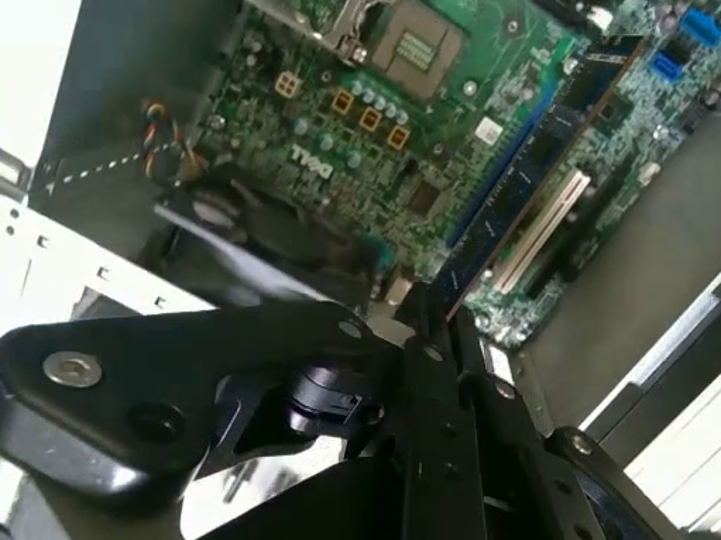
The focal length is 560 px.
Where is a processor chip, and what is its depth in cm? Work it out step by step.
Location: (415, 52)
Edge pixels: (384, 30), (449, 67)
Size in the image = √((449 − 384)² + (67 − 30)²) = 75 px
Actual size ≈ 4.1 cm
Depth = focal length × actual size ÷ size in the image = 560 × 4.1 ÷ 75 = 30.6 cm
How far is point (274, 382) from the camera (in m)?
0.096
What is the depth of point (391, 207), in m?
0.349
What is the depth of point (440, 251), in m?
0.361
